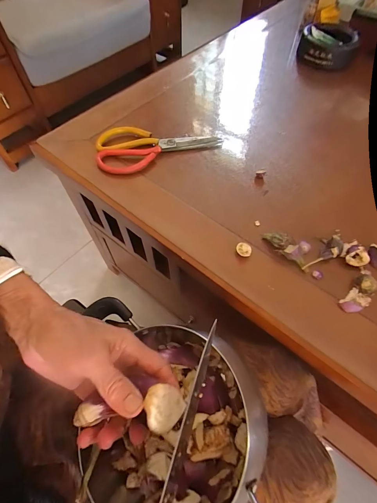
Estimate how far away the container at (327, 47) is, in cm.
65.2
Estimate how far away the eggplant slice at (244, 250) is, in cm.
36.6
